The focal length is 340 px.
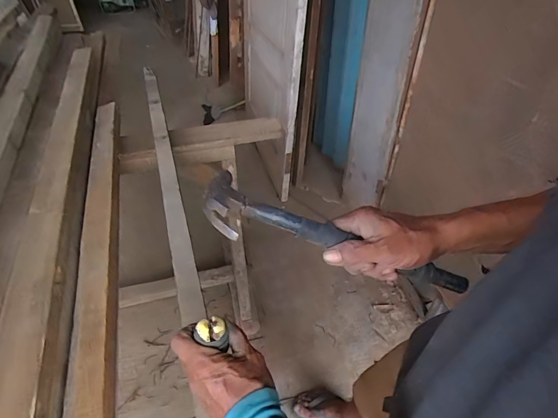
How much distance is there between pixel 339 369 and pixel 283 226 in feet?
3.445

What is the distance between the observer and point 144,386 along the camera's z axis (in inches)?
47.83

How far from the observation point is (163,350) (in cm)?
135.3

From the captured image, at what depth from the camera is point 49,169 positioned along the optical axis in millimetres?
780

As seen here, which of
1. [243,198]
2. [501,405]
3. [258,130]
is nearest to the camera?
[501,405]

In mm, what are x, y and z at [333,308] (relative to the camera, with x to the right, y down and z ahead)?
(231, 423, 1460)

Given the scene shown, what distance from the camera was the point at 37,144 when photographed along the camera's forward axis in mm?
821

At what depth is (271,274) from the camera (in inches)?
63.59

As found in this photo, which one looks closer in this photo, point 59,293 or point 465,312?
point 465,312

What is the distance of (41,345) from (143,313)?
1061mm

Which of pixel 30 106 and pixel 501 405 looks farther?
pixel 30 106

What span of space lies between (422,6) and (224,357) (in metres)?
1.097

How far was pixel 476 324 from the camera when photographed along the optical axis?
27.2 centimetres

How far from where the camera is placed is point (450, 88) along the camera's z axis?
1160mm

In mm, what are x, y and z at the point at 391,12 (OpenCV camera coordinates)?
(437, -764, 1333)

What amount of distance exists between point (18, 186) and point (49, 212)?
0.289 ft

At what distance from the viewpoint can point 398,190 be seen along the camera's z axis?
143.2 centimetres

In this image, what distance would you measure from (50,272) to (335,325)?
1.092 metres

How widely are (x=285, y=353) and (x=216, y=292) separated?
0.406 meters

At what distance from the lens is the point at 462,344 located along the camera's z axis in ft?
0.942

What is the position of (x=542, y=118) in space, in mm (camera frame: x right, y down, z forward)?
(549, -188, 714)

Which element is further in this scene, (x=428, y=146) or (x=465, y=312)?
(x=428, y=146)

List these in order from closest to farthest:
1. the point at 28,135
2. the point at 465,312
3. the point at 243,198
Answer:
the point at 465,312 < the point at 243,198 < the point at 28,135
